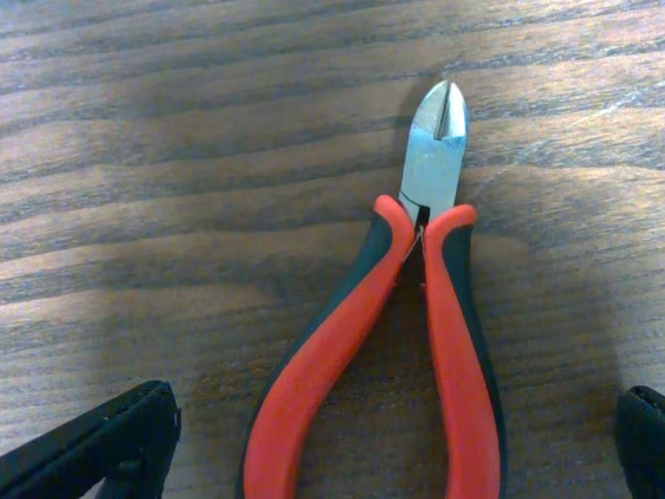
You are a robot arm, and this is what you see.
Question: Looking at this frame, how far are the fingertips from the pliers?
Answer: 4.2 cm

